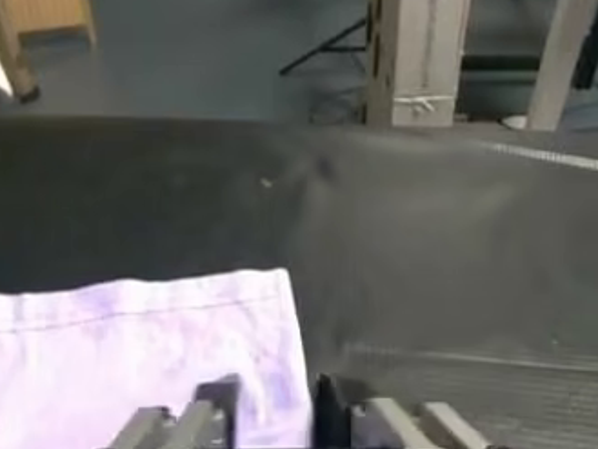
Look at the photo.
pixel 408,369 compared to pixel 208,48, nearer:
pixel 408,369
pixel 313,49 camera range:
7.3 ft
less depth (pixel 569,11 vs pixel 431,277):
pixel 431,277
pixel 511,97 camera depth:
7.2 ft
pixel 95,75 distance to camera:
7.5 ft
